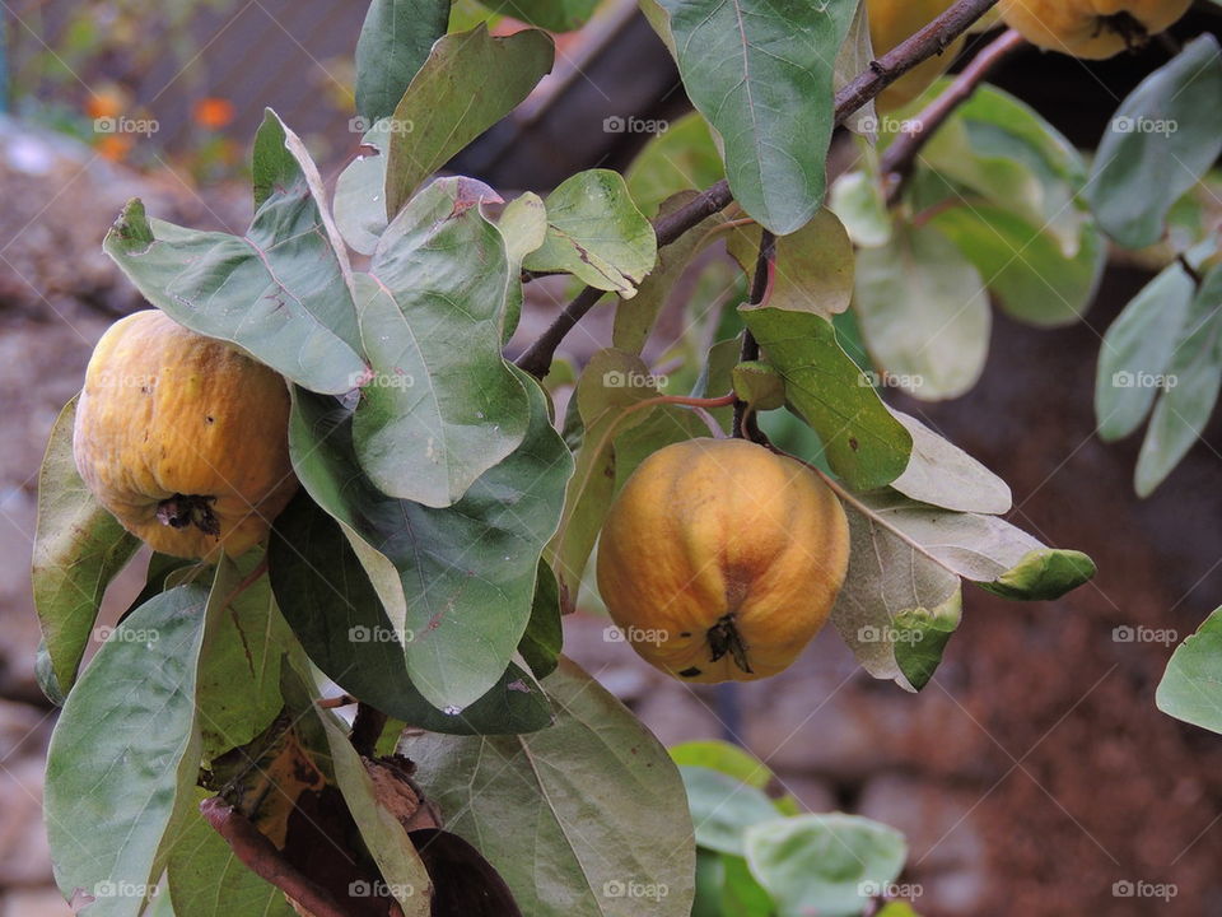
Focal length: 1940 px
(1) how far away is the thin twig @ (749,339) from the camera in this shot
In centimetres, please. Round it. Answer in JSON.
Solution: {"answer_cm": 65}
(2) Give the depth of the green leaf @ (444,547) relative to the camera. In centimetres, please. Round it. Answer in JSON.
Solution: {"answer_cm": 56}
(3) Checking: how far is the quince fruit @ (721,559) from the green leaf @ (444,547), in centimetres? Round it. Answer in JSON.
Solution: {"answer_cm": 10}
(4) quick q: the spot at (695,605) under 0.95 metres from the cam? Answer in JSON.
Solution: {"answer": true}
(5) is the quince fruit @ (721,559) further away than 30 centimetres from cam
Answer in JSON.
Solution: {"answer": true}
